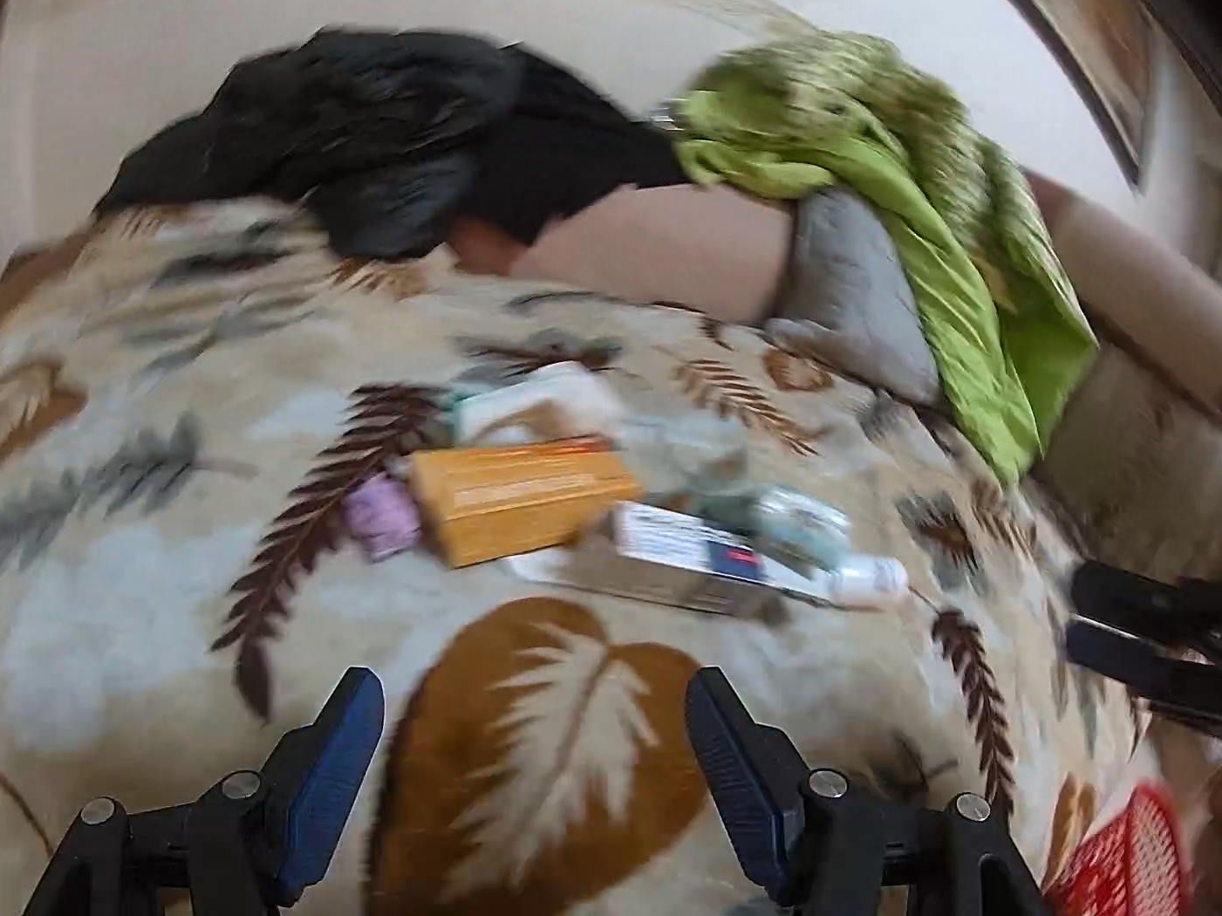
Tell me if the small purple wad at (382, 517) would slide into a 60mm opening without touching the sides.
yes
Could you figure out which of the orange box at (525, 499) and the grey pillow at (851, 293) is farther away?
the grey pillow
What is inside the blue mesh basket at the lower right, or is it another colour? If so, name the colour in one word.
Red
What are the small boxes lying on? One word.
Blanket
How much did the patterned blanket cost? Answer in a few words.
Can't tell from the photo
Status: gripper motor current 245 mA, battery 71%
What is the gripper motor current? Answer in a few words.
245 mA
